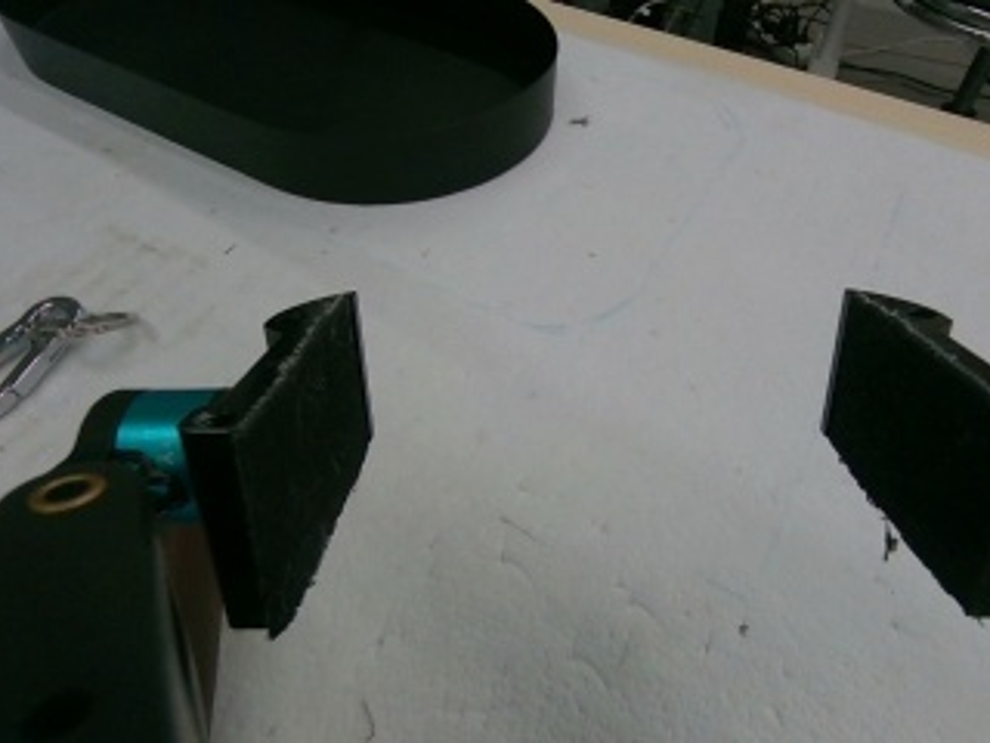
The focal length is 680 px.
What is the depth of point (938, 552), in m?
0.085
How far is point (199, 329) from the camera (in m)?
0.217
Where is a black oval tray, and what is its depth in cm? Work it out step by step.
Pixel: (369, 100)
Endpoints: (88, 102), (552, 102)
Size in the image = 552 - 88 = 464 px
Physical size ~ 21.1 cm
Distance from the camera = focal length * physical size / size in the image = 680 * 21.1 / 464 = 30.9 cm
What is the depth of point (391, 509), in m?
0.178
